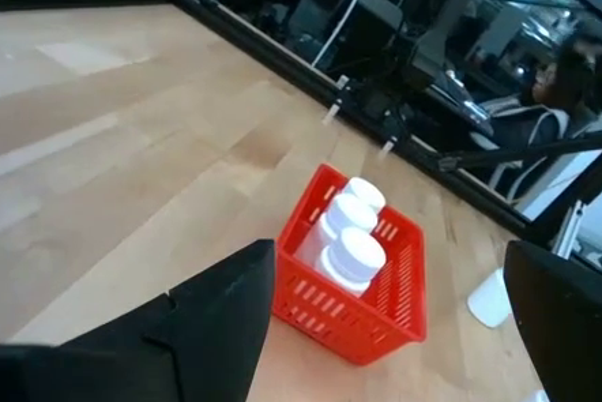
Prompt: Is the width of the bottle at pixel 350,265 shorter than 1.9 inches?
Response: yes

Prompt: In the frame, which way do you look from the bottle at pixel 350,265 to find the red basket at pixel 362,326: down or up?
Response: down

